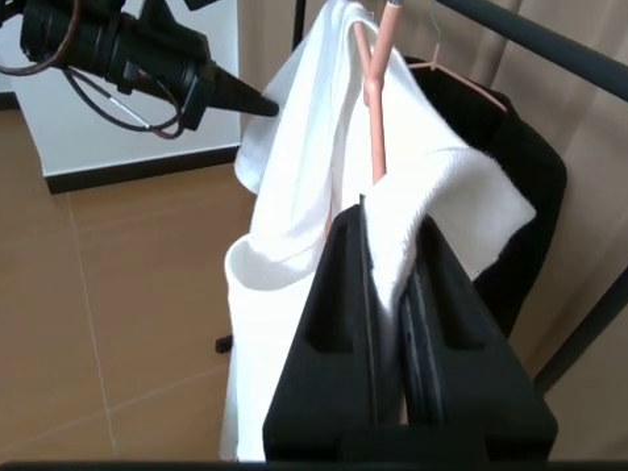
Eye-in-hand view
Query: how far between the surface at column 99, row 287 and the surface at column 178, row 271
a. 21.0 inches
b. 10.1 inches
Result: b. 10.1 inches
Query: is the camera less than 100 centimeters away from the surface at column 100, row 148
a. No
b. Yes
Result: a. No
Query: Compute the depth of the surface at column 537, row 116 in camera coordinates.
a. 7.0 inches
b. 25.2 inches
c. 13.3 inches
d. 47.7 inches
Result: b. 25.2 inches
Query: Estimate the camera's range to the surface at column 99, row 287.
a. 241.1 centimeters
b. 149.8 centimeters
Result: b. 149.8 centimeters
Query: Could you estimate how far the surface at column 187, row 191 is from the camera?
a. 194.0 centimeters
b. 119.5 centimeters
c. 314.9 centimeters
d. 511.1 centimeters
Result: a. 194.0 centimeters
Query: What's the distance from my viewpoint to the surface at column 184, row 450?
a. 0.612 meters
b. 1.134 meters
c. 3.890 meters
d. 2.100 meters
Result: b. 1.134 meters
